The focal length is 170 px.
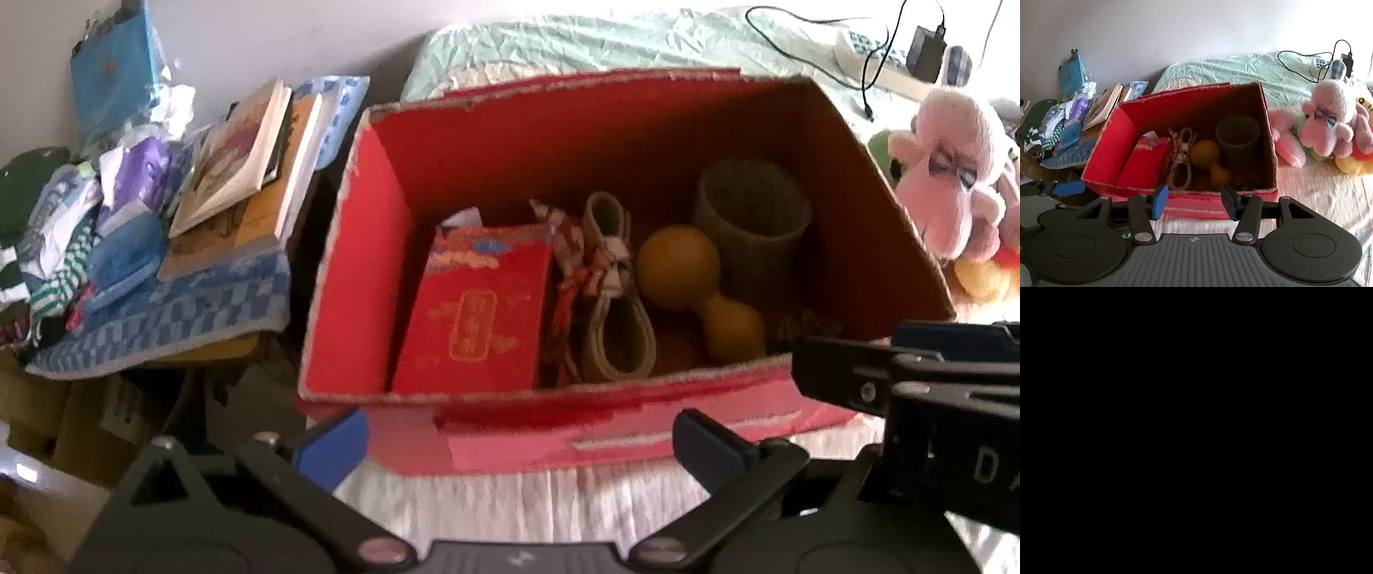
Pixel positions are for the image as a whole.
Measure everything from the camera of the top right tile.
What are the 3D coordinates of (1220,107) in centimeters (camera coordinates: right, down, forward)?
(4.5, -6.7, 31.4)

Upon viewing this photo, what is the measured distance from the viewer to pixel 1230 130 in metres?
0.34

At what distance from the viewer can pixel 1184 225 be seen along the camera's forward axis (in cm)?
27.8

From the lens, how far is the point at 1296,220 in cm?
6.0

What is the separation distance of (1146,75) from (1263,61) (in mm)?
510

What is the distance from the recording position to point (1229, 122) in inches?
12.86

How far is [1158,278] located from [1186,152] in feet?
0.92

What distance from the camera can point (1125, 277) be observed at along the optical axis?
0.04 m

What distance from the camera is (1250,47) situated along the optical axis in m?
0.55

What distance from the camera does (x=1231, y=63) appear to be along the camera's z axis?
0.56 m

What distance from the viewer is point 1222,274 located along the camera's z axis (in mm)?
38

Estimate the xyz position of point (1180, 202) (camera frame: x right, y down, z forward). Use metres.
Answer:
(-0.020, 0.074, 0.204)

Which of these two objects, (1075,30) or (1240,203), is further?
(1075,30)

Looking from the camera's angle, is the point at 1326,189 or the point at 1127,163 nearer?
the point at 1326,189

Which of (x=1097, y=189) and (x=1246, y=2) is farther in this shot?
(x=1246, y=2)

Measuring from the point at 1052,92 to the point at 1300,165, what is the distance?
1.31 m

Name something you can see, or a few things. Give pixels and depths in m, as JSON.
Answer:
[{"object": "bed", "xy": [1310, 198], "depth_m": 0.242}]

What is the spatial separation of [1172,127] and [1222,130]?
0.12 meters
